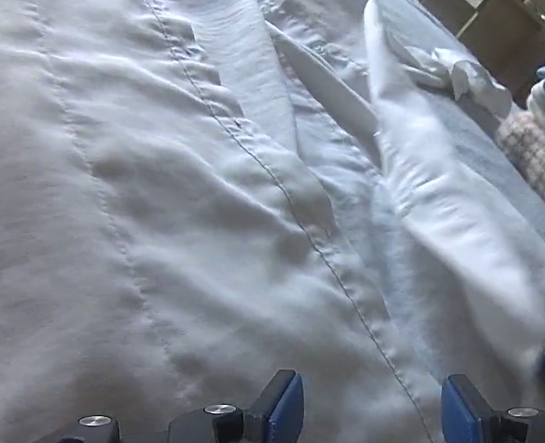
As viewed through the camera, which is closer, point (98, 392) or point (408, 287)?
point (98, 392)

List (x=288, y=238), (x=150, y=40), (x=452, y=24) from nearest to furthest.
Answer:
(x=288, y=238)
(x=150, y=40)
(x=452, y=24)

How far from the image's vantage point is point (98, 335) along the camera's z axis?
0.15m

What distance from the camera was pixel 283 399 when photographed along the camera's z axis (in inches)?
4.85

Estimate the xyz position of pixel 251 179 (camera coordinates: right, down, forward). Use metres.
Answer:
(-0.009, -0.018, 0.248)

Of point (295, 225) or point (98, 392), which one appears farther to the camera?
point (295, 225)

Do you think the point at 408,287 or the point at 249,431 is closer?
the point at 249,431

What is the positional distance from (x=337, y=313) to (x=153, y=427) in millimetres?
94

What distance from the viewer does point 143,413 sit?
144 mm

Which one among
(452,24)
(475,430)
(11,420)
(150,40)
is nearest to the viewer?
(475,430)

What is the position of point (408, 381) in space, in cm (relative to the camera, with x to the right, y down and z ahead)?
(5.2, 6.2, 21.2)

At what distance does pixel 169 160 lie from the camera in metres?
0.23

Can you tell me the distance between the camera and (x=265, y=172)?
0.25m

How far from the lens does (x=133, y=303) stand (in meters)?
0.17

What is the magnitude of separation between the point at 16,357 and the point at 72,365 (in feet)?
0.05

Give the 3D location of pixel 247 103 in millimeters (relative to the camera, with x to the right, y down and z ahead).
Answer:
(-14, -63, 304)

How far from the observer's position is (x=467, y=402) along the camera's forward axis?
11.7 cm

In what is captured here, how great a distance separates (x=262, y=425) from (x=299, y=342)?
86mm

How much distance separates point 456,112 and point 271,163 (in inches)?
15.23

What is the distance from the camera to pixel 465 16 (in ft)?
5.89

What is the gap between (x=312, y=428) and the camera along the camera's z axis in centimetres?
17.4

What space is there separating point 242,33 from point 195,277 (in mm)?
208

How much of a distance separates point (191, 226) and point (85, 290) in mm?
58
